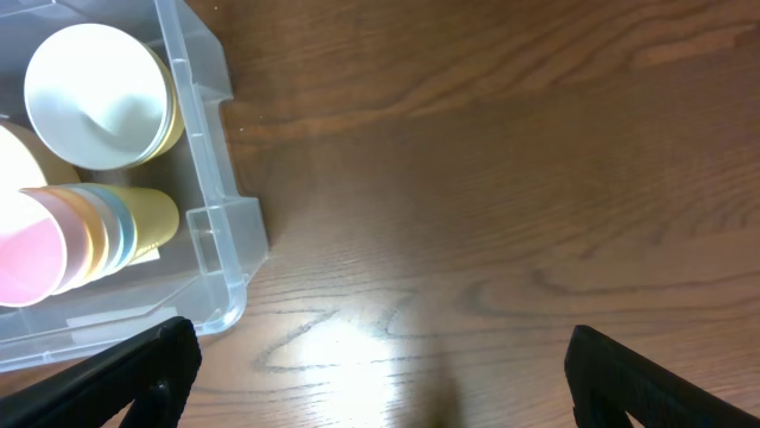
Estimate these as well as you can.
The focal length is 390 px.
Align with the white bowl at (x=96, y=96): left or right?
Pretty sure it's left.
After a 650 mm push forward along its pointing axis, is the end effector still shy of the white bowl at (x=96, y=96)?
no
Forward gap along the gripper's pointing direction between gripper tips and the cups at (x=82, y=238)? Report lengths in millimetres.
152 mm more.
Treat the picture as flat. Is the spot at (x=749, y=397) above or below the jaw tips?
In the picture, the spot at (x=749, y=397) is below the jaw tips.
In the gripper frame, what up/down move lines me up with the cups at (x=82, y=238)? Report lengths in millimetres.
It's 51 mm down in the gripper's frame.
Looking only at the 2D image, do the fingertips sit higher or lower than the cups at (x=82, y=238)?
In the 2D image, the fingertips appear lower than the cups at (x=82, y=238).
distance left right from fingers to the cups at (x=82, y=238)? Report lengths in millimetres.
198 mm left, approximately.
